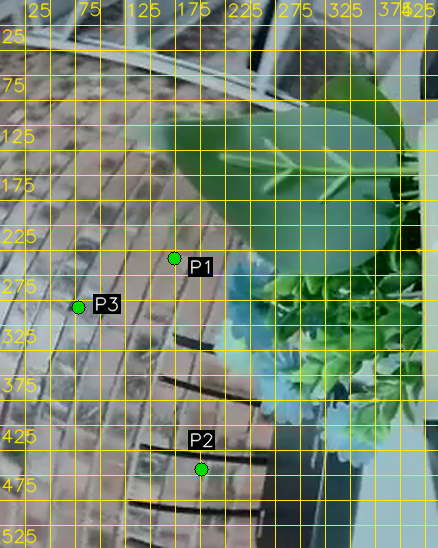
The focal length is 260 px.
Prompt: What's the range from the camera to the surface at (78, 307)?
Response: 49.2 centimeters.

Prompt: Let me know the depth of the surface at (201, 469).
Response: 41.5 centimeters.

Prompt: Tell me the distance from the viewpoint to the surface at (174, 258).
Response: 53.3 centimeters.

